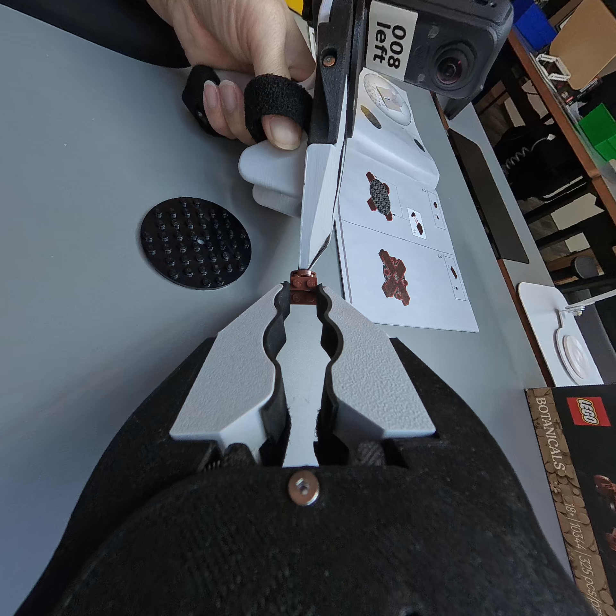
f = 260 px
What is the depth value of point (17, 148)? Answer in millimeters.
133 millimeters.
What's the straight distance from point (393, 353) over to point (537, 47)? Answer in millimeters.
2688 millimeters.
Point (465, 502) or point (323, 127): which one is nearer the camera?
Point (465, 502).
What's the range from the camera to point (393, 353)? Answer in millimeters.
87 millimeters.
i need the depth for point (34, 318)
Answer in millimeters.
116 millimeters.
